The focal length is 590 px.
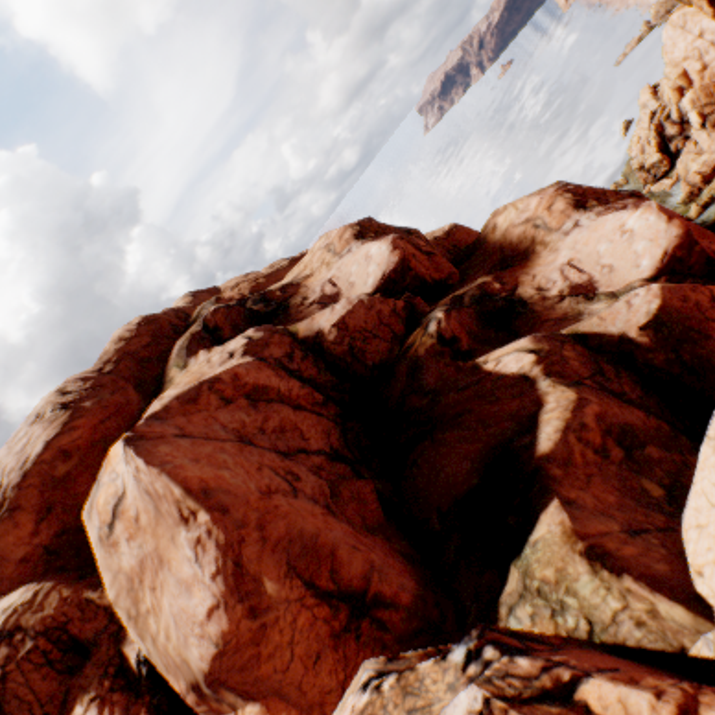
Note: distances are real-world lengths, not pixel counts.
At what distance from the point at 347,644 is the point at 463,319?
1697 cm

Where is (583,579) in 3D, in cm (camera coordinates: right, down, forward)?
(530, 509, 1467)

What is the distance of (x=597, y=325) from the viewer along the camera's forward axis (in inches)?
1048

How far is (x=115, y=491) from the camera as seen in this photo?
2265 cm

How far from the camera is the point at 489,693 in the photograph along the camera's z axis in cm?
1079

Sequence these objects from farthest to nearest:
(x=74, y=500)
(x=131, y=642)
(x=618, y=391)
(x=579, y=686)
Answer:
(x=74, y=500)
(x=131, y=642)
(x=618, y=391)
(x=579, y=686)

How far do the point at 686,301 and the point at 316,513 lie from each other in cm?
1816

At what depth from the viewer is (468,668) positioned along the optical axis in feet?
40.1

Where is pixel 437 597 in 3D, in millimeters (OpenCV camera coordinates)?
(2389, 7015, 18728)

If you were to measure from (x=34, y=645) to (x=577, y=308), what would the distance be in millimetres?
28847

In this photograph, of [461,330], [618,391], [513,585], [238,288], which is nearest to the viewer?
[513,585]

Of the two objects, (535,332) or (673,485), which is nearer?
(673,485)

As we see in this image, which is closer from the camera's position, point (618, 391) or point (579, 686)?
point (579, 686)

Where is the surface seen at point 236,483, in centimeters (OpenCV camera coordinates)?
(-418, 420, 2115)

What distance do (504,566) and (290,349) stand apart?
61.6 ft

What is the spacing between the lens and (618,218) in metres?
31.1

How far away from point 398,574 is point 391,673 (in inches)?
197

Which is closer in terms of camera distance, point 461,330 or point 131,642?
point 131,642

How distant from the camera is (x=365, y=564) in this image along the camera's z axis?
1916 centimetres

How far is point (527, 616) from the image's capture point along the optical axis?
52.3 ft

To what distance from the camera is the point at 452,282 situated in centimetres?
3896

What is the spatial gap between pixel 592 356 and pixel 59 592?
2634cm

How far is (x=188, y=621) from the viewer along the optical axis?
66.2 ft
